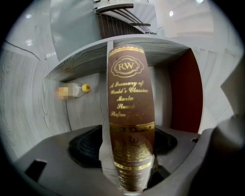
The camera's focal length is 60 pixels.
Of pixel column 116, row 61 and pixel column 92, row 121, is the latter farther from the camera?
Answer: yes
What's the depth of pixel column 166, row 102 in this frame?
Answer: 20.0 centimeters
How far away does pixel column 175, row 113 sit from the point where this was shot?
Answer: 17.9 centimeters
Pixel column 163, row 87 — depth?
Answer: 20.0 centimeters
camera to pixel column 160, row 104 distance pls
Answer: 20.3 centimeters
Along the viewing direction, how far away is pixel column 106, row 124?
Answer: 23.1 centimeters
